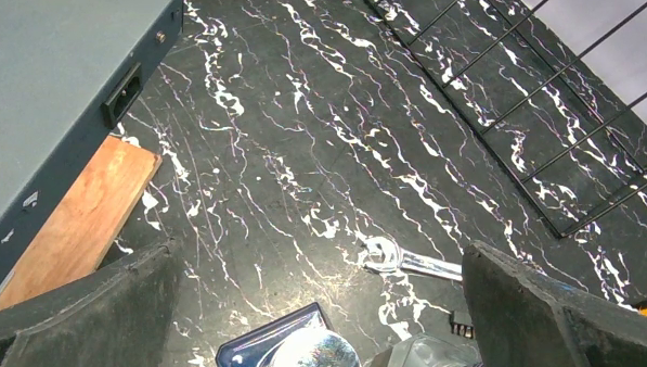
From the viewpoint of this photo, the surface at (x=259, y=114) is 587 millimetres away.
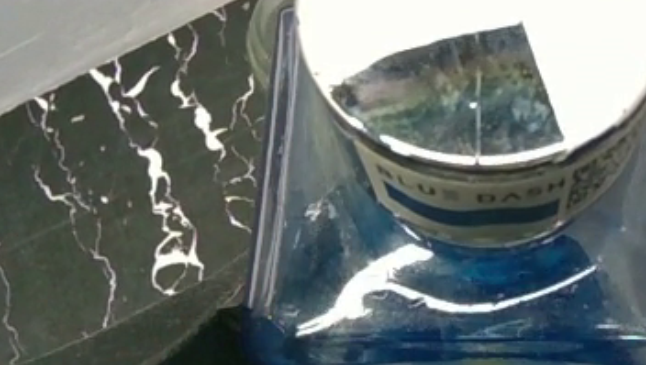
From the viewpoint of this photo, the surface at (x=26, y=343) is 439 millimetres away.
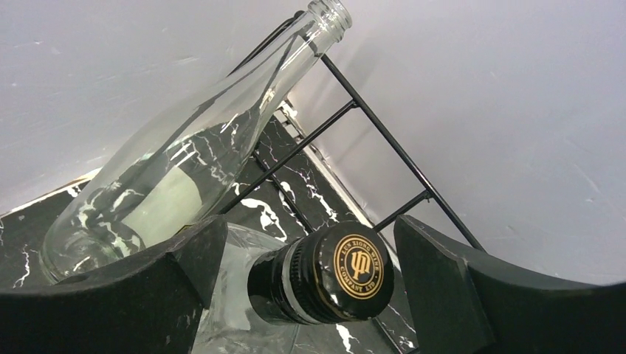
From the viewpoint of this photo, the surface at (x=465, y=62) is 274 millimetres away.
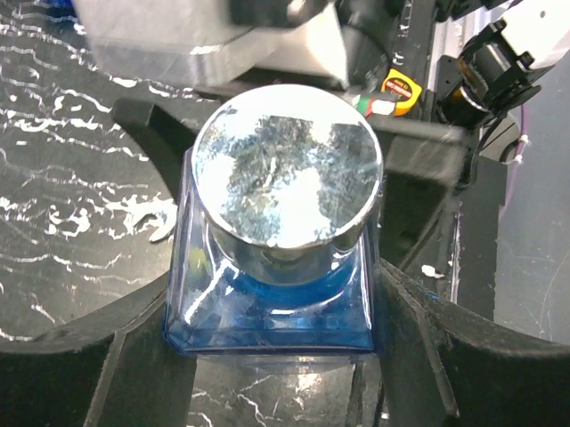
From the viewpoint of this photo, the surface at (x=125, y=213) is 417 millimetres away.
